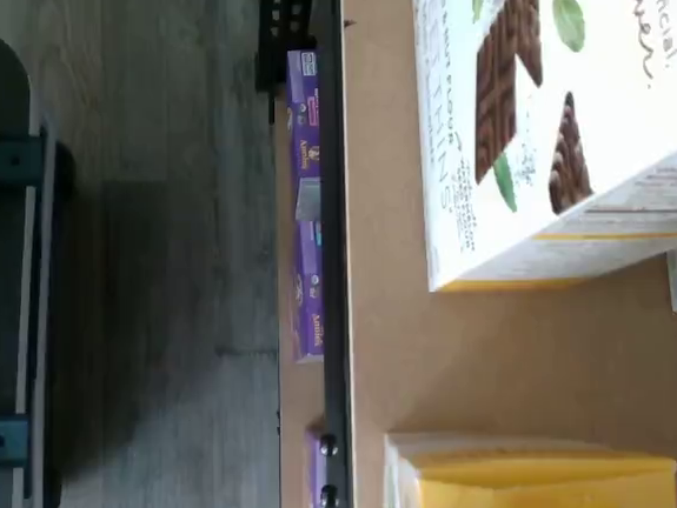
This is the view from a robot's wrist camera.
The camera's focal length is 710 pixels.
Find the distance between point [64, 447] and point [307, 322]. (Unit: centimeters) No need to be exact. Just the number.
42
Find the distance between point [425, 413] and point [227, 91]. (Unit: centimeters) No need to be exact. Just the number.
86
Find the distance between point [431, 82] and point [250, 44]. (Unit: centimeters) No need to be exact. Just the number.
87
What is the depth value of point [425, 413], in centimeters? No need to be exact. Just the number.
25
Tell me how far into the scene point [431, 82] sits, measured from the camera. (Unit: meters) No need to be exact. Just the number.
0.24
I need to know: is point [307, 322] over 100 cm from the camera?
No.
